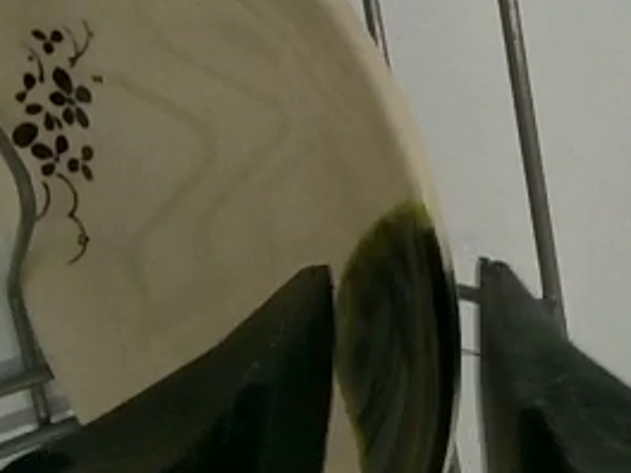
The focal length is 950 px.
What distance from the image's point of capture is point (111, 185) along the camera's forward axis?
0.708 feet

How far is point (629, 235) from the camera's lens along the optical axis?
36.6cm

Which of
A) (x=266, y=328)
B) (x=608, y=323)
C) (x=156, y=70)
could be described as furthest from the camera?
(x=608, y=323)

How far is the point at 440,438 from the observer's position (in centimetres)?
15.2

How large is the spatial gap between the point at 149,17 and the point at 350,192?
6.1 centimetres

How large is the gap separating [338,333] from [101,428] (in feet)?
0.263

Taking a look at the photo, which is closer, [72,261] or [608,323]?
[72,261]

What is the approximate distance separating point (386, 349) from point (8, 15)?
12.1 cm

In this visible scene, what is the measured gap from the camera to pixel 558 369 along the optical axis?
0.320ft

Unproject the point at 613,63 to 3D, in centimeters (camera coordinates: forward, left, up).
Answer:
(35.4, -11.6, 6.7)

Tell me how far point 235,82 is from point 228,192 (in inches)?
0.91

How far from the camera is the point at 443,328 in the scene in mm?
144

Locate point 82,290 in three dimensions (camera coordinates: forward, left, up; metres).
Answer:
(0.235, 0.055, -0.012)

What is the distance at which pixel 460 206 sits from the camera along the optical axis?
322 millimetres

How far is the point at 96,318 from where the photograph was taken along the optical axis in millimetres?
234

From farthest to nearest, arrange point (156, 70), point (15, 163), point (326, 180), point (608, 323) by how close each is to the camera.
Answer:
point (608, 323) > point (15, 163) > point (156, 70) > point (326, 180)

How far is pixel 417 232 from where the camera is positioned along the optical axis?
5.52 inches

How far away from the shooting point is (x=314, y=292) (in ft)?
0.432

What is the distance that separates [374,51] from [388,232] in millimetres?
28

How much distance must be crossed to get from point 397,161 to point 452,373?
3.5 cm

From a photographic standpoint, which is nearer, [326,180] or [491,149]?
[326,180]

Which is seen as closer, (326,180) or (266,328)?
(266,328)

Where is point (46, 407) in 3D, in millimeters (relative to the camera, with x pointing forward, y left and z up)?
(258, 69, -44)
